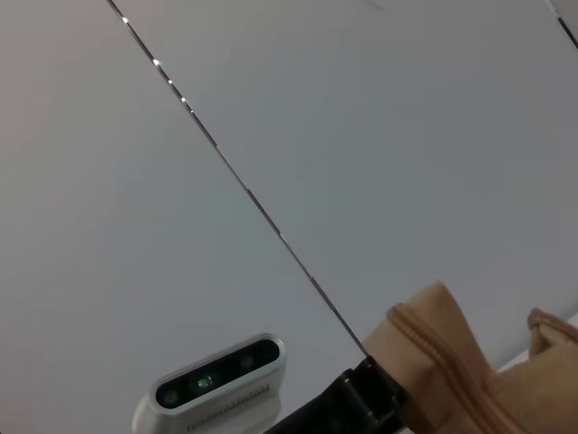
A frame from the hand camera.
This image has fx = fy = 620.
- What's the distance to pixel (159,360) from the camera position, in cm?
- 74.2 centimeters
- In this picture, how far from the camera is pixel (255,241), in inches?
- 29.0 inches
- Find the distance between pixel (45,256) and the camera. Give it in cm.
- 71.9 centimeters
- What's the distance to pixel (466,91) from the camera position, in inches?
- 29.0 inches
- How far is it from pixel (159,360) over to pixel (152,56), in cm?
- 35.2 centimeters
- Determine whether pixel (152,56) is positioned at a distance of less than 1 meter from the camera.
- yes
